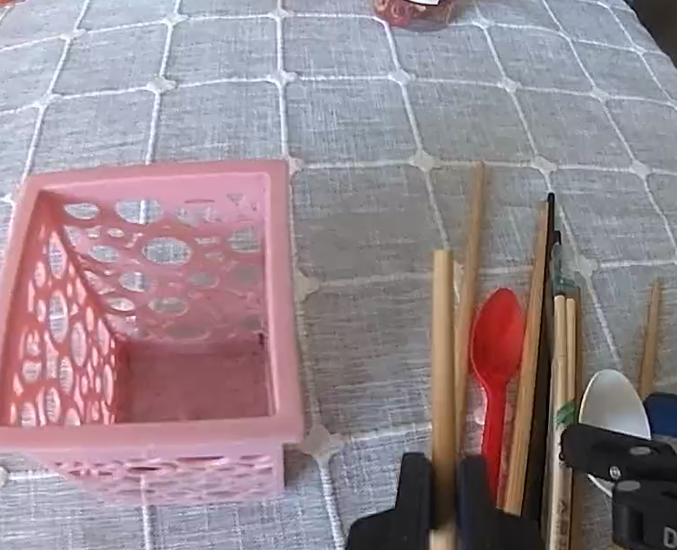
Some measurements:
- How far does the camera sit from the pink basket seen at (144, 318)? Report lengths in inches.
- I'd estimate 7.7 inches.
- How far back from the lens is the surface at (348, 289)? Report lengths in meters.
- Its depth is about 0.242 meters.
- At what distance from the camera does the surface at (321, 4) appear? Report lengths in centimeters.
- Roughly 35.7 centimeters.
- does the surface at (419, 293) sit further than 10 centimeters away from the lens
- yes
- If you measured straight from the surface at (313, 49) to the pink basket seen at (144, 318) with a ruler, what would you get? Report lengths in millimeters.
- Looks like 210 millimeters.
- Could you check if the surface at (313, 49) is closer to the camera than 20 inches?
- yes
